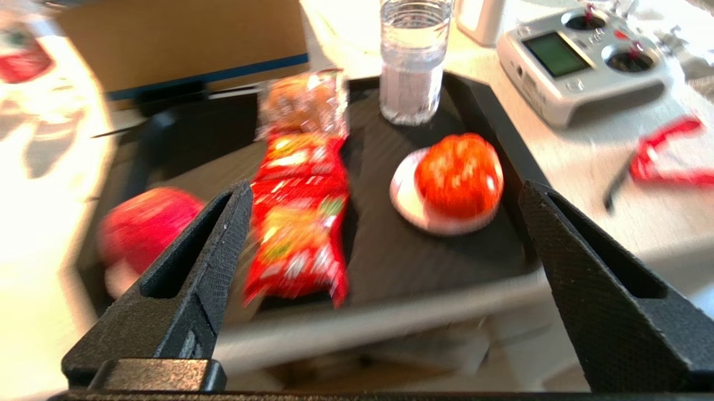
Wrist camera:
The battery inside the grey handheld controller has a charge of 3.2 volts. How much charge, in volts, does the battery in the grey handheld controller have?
The controller's battery has a charge of 3.2 volts.
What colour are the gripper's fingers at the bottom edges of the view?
The gripper's fingers are black.
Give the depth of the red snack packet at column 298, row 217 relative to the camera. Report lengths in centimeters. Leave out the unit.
31.8
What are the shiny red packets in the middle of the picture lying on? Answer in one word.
Tray
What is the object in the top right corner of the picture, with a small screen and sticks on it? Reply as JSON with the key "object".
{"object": "remote controller"}
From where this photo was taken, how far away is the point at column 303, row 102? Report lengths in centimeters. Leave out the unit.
39.8
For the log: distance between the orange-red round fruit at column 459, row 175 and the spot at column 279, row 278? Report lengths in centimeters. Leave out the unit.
17.1
